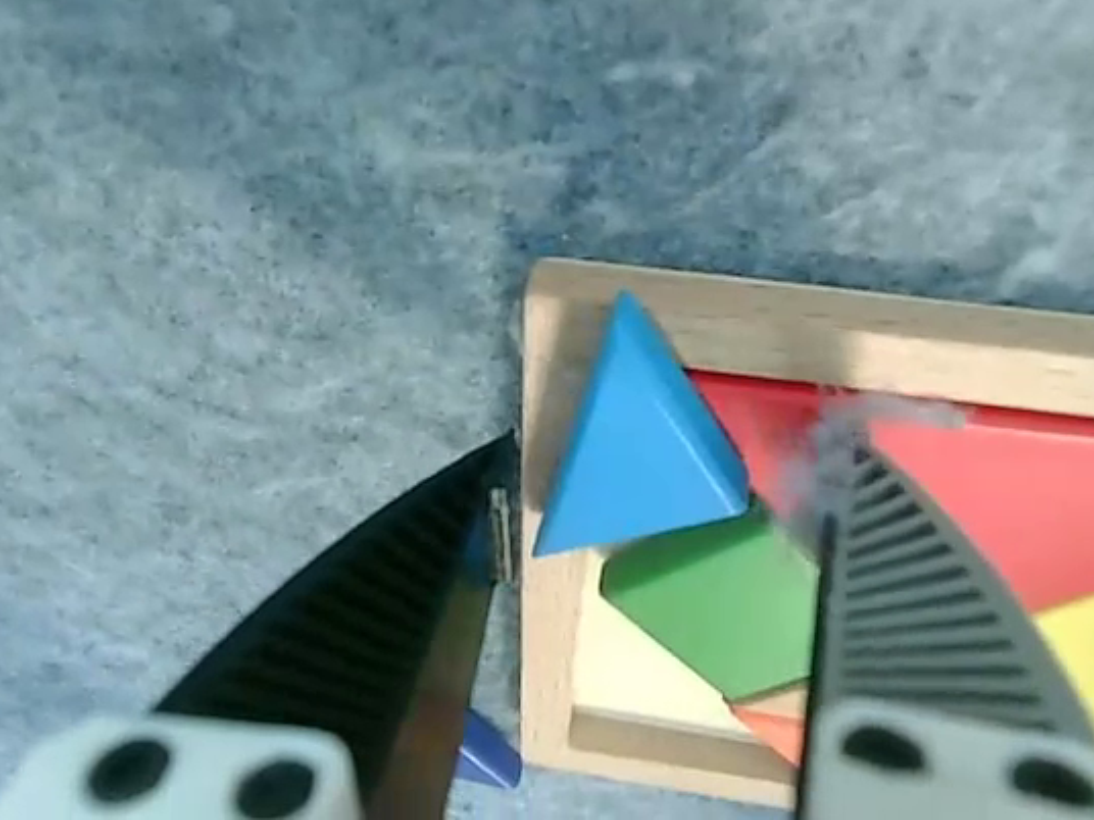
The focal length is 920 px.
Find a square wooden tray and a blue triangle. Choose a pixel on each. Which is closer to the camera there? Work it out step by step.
Square wooden tray: pixel (615, 708), depth ≈ 18.6 cm
Blue triangle: pixel (652, 464), depth ≈ 11.3 cm
Depths: 11.3 < 18.6
Closer: blue triangle
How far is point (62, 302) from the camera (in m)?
0.14
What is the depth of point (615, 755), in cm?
18.4
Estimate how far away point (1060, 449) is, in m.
0.12
